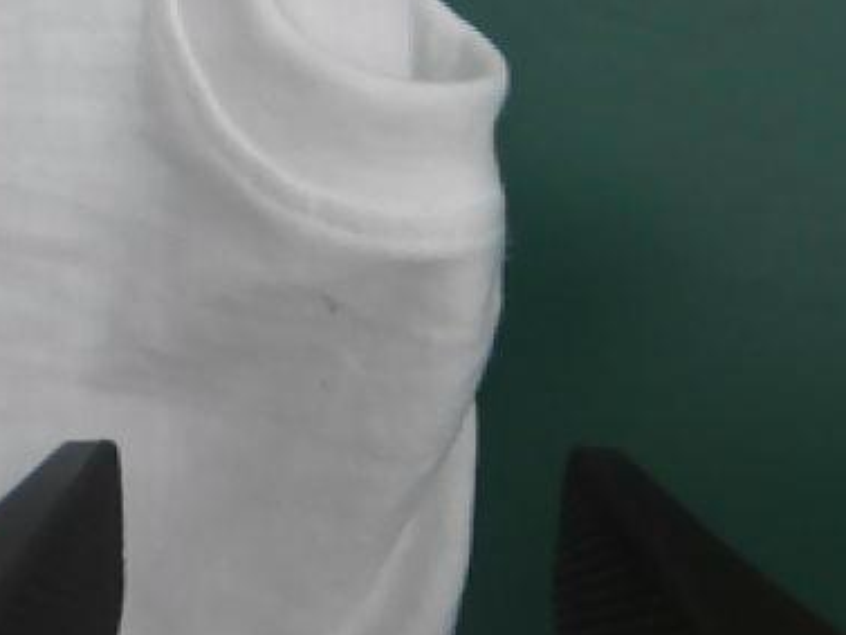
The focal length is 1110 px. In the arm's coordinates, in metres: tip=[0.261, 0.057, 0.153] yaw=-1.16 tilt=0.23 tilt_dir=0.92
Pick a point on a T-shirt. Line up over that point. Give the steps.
T-shirt: pixel (52, 115)
Spot straight below the gripper: (379, 358)
Gap right in the picture ≈ -0.058 m
Gap up in the picture ≈ 0.039 m
Picture right, in the arm's axes = (cos(yaw), sin(yaw)) = (cos(-1.16), sin(-1.16)) = (0.399, -0.917)
Picture up, in the arm's axes = (-sin(yaw), cos(yaw)) = (0.917, 0.399)
Move = gap right × picture right + gap up × picture up = -0.058 × (0.399, -0.917) + 0.039 × (0.917, 0.399) = (0.013, 0.069) m
Target = tip + move = (0.261, 0.057) + (0.013, 0.069) = (0.274, 0.126) m
Length of the move = √(0.013² + 0.069²) = 0.070 m
Already lined up (within 0.02 m)? 0.070 ≥ 0.02, so no
